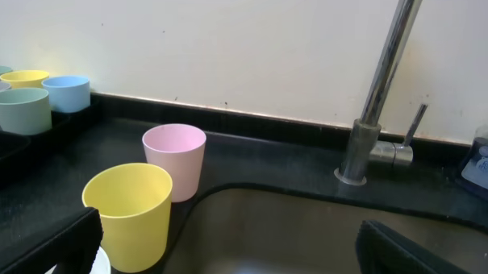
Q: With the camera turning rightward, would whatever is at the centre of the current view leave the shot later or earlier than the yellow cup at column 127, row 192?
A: later
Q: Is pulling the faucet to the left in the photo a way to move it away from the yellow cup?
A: no
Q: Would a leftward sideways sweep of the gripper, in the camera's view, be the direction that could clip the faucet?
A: no
